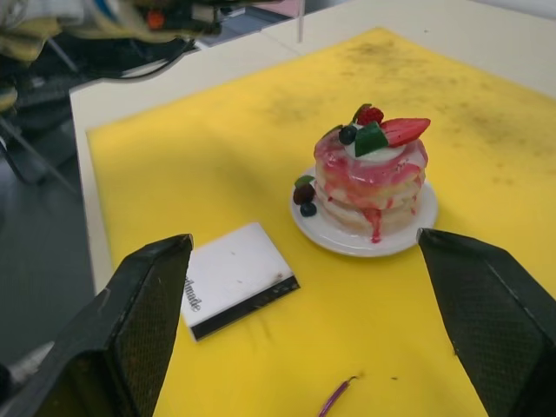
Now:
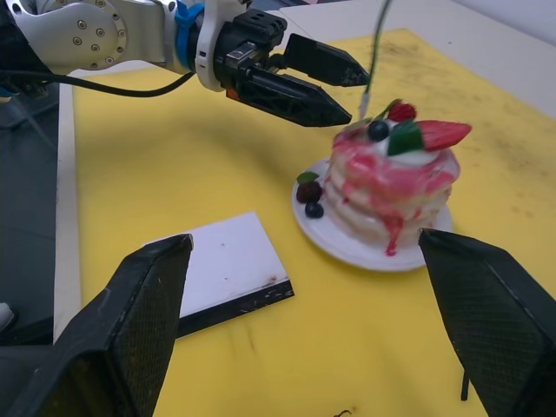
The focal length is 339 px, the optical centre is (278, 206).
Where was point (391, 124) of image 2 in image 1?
[357, 128]
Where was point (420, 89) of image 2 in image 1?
[398, 83]
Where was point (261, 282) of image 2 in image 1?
[270, 280]
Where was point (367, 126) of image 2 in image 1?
[339, 132]
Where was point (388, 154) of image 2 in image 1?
[356, 155]
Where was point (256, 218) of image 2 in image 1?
[259, 226]
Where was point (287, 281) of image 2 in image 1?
[292, 277]
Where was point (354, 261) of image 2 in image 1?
[347, 250]
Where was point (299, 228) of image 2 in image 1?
[297, 228]
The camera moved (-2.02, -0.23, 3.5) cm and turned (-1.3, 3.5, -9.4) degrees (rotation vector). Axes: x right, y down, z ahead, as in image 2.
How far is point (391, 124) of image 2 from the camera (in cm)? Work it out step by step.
In image 1: (357, 128)
Lens distortion: small
Without the rotation = (357, 128) rotated by (1.3, -3.5, 9.4) degrees = (348, 133)
Disparity in x = 348 - 391 = -43 px
Pixels from centre = 348 - 278 = 70 px
Depth = (focal length * move right - pixels from centre * move ahead) / disparity = (339 * (-2.02) - 70 * 3.5) / (-43) = (-684.78 - 245) / (-43) = -929.78 / (-43) = 21.6 cm
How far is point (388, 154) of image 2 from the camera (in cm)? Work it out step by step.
In image 1: (356, 155)
Lens distortion: small
Without the rotation = (356, 155) rotated by (1.3, -3.5, 9.4) degrees = (343, 159)
Disparity in x = 343 - 388 = -45 px
Pixels from centre = 343 - 278 = 65 px
Depth = (focal length * move right - pixels from centre * move ahead) / disparity = (339 * (-2.02) - 65 * 3.5) / (-45) = (-684.78 - 227.5) / (-45) = -912.28 / (-45) = 20.3 cm
